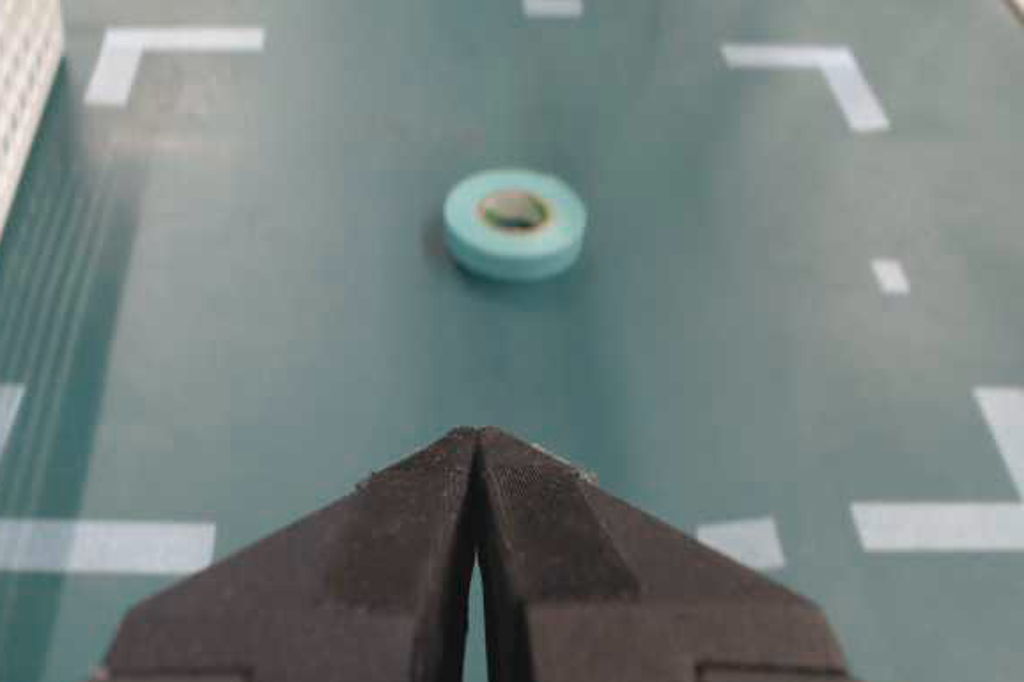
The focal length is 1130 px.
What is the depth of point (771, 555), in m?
0.336
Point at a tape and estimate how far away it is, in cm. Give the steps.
Location: (514, 222)
Edge pixels: (445, 225), (585, 225)
Size in pixels = 585 - 445 = 140 px
Actual size ≈ 5.2 cm
Distance = focal length * actual size / size in pixels = 1130 * 5.2 / 140 = 42.0 cm
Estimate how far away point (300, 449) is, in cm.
35.5
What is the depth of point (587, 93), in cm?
50.4
